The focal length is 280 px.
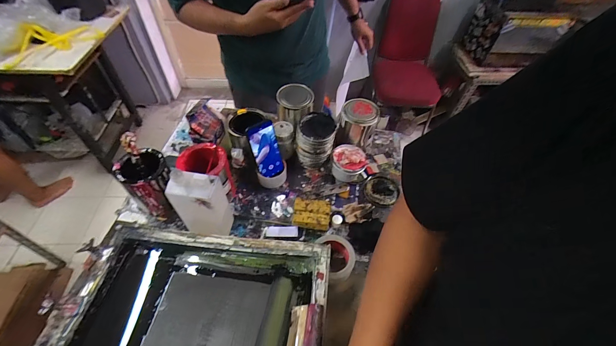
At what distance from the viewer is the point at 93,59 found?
1677mm

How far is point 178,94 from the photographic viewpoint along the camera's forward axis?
2.337m

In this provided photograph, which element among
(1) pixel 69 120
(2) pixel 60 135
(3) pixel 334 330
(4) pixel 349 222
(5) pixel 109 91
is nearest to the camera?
(3) pixel 334 330

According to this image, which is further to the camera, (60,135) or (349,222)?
(60,135)

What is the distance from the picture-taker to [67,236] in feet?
6.083

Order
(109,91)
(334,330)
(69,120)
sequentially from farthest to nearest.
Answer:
(109,91), (69,120), (334,330)

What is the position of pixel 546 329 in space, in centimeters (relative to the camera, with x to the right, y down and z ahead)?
(30.1, 19.7, 34.9)

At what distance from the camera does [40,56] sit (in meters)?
1.233

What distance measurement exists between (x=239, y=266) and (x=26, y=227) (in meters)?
1.936

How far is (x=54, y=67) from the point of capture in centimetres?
125.2

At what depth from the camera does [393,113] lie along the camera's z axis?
208.3 cm

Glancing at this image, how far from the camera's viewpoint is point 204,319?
1.843 ft

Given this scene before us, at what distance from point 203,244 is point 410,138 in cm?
180.1

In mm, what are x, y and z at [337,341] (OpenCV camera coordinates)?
(61, 344, 564)

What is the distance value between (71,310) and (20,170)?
157.7 centimetres

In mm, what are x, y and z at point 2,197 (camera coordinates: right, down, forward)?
(-1729, 139, 1567)

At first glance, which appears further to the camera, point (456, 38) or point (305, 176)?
point (456, 38)

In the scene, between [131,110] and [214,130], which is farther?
[131,110]

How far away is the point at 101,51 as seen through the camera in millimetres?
1688

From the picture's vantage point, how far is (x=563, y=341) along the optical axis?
0.337 metres

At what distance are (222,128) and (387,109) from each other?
153.9cm

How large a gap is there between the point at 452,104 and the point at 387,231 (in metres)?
2.261

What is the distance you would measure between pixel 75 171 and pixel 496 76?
272.2 centimetres
